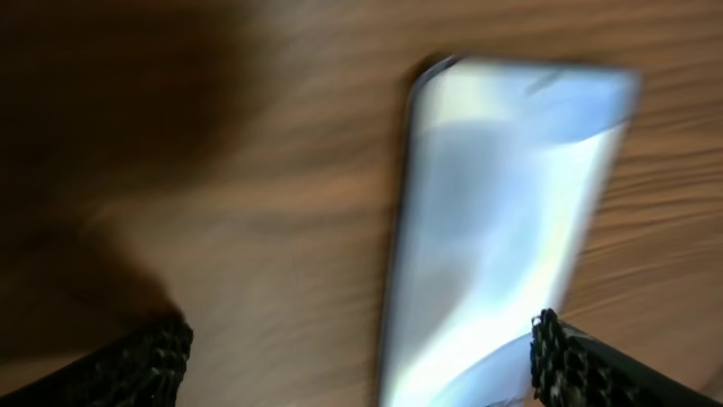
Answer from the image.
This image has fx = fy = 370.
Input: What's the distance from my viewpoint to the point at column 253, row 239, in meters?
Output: 0.095
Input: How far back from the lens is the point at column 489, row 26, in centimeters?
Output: 9.7
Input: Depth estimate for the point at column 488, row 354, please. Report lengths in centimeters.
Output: 16.0
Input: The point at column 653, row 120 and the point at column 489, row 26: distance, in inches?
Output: 3.5
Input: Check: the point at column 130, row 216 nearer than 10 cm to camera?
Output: Yes.
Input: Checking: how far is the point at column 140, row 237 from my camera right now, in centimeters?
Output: 8.4
